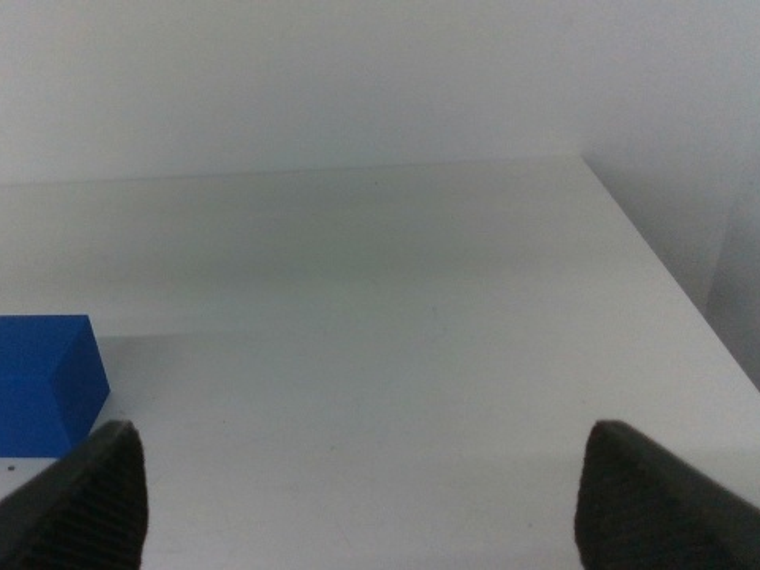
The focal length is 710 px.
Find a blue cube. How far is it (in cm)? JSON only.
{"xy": [27, 377], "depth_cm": 31.4}
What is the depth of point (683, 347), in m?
0.388
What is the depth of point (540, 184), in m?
0.580
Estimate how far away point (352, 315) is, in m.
0.433
